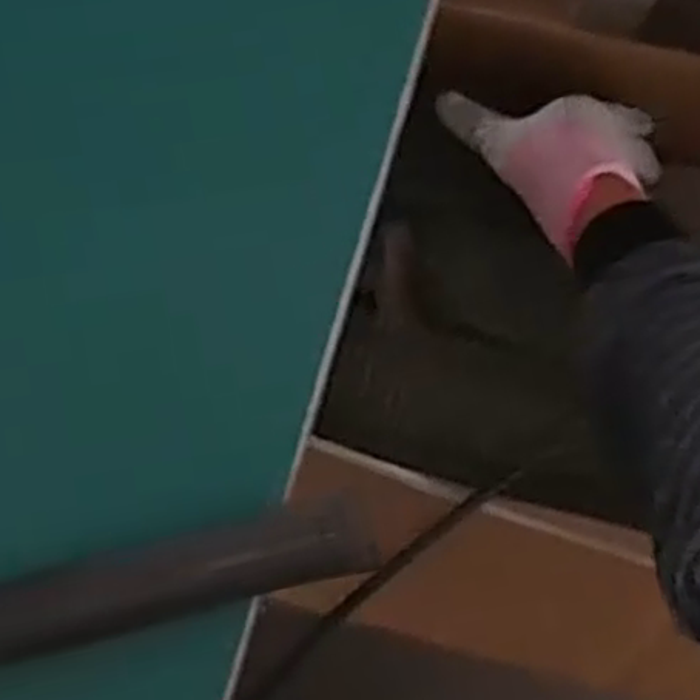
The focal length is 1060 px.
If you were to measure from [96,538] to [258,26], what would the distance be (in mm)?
245

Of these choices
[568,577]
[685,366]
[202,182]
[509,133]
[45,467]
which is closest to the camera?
[685,366]

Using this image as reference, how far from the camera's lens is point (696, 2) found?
73.6 centimetres

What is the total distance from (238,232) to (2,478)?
0.503ft

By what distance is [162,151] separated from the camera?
0.489 metres

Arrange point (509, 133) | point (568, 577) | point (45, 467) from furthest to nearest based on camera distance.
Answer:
point (568, 577) → point (509, 133) → point (45, 467)

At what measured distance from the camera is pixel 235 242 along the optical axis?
0.506 m

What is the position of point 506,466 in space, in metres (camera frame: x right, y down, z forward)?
(0.095, 0.069, 0.648)

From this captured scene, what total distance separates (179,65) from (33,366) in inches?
6.05

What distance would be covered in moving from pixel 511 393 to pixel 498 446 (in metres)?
0.032

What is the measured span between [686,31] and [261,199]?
41.2 cm

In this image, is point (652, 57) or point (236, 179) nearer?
point (236, 179)

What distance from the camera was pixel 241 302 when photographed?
505 millimetres

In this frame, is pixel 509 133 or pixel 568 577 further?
pixel 568 577

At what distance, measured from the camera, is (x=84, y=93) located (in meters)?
0.468

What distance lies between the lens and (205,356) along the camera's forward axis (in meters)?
0.496

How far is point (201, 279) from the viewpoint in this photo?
49.8cm

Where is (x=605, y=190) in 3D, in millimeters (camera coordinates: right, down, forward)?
(117, -73, 478)

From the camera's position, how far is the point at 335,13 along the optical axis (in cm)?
50.7

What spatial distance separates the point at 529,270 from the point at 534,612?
199 millimetres

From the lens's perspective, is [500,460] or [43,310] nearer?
[43,310]

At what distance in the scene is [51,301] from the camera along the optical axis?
1.504 ft

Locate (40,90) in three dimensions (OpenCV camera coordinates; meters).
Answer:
(-0.134, -0.113, 0.456)
